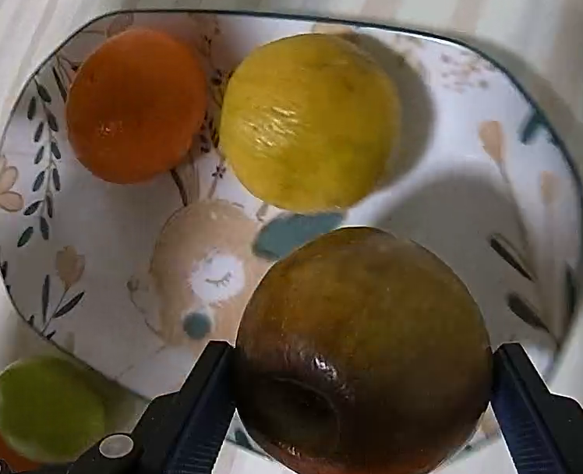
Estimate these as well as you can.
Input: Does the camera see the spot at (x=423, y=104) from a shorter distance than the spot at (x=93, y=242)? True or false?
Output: True
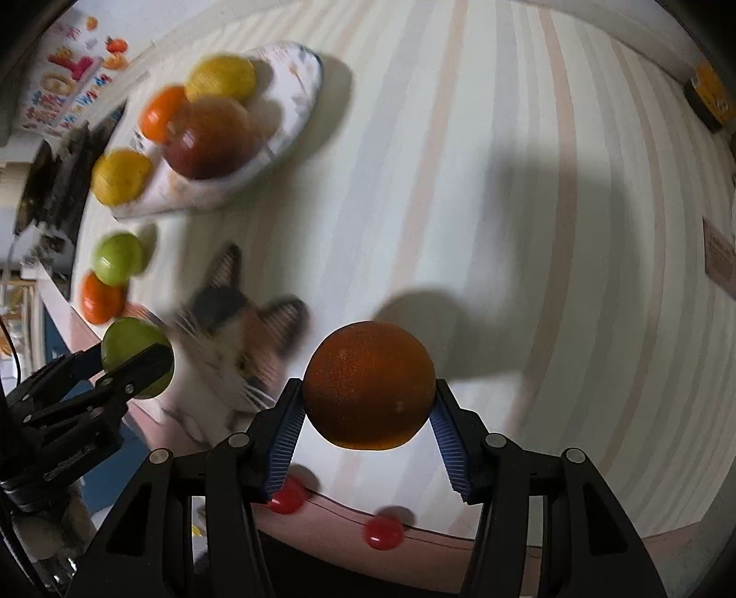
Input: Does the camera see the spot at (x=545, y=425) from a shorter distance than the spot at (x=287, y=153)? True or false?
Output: True
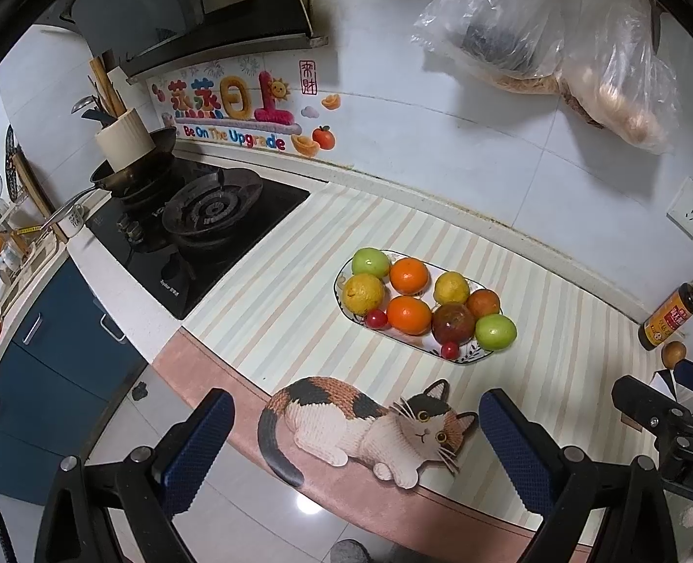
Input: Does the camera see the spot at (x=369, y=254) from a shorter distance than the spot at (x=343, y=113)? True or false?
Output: True
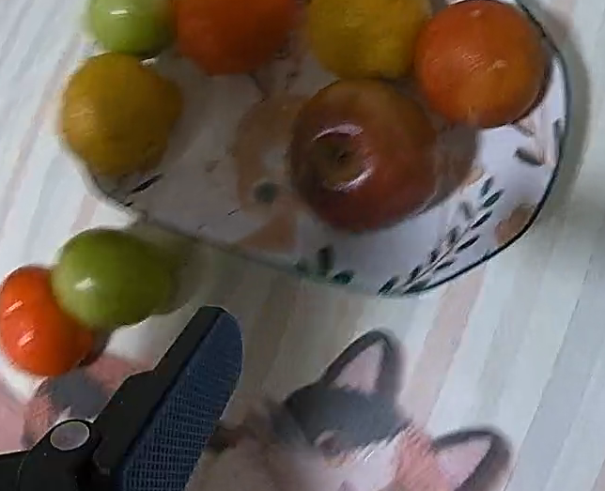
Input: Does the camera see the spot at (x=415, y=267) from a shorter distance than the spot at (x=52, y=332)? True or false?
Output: True
